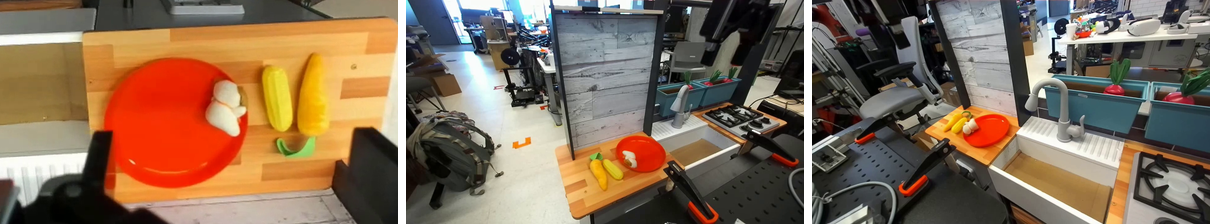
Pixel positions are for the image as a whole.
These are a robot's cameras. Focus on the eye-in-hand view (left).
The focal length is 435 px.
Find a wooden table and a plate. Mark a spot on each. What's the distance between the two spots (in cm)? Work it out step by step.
Wooden table: pixel (131, 45), depth ≈ 53.2 cm
Plate: pixel (161, 120), depth ≈ 56.5 cm
Offset in the image plane ≈ 10.0 cm
Depth offset = 56.5 - 53.2 = 3.3 cm
Distance = √(offset in the image plane² + depth offset²) = √(10.0² + 3.3²) = 10.5 cm
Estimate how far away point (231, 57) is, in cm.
54.7
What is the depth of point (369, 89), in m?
0.577
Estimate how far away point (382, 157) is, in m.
0.132
